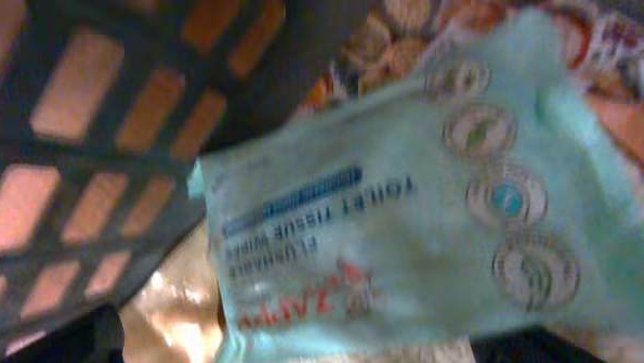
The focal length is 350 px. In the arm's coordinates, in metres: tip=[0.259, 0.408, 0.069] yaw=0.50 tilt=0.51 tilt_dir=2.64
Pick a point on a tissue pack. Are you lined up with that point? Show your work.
Tissue pack: at (385, 206)
Where the gripper would land: (295, 320)
Offset right in the picture ≈ 0.024 m
Offset up in the picture ≈ 0.032 m
Picture right, in the arm's axes = (cos(yaw), sin(yaw)) = (cos(0.50), sin(0.50)) = (0.878, 0.479)
Picture up, in the arm's axes = (-sin(yaw), cos(yaw)) = (-0.479, 0.878)
Move = offset right × picture right + offset up × picture up = 0.024 × (0.878, 0.479) + 0.032 × (-0.479, 0.878) = (0.006, 0.040) m
Target = tip + move = (0.259, 0.408) + (0.006, 0.040) = (0.265, 0.448) m
Length of the move = √(0.006² + 0.040²) = 0.040 m
Lined up (within 0.02 m)? 0.040 ≥ 0.02, so no
